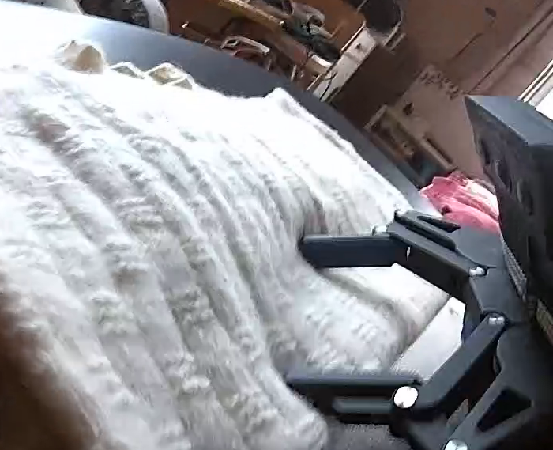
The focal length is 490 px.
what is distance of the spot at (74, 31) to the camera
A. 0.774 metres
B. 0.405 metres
B
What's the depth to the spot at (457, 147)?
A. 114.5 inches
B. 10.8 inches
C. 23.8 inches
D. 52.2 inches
A
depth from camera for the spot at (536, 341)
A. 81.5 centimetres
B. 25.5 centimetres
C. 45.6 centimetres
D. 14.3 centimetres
D
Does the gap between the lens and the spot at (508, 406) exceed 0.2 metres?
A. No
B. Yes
A
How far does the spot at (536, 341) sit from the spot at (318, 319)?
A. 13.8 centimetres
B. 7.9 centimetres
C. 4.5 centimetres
B
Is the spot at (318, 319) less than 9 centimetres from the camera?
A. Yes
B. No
B
